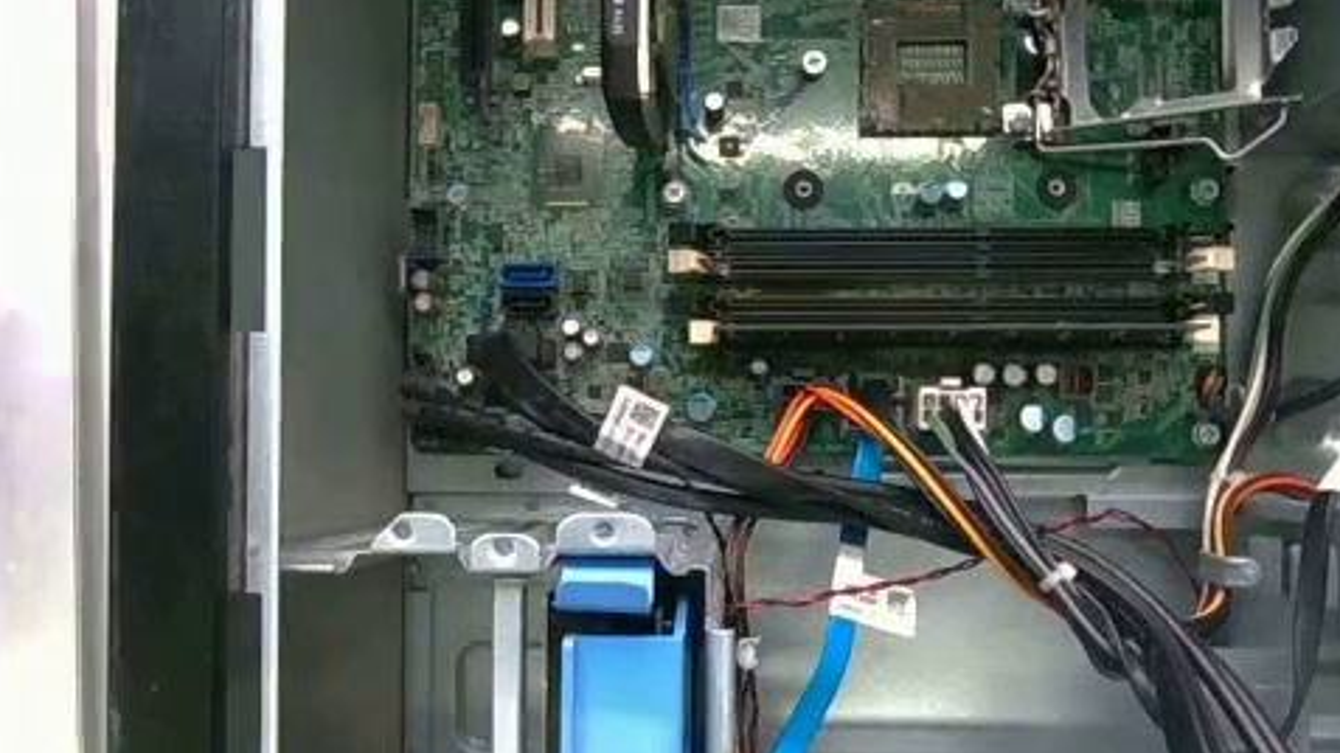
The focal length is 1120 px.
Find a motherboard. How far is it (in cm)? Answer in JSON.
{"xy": [737, 71], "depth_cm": 33.8}
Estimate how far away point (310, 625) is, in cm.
27.1
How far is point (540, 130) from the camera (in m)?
0.34
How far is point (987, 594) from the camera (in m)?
0.35
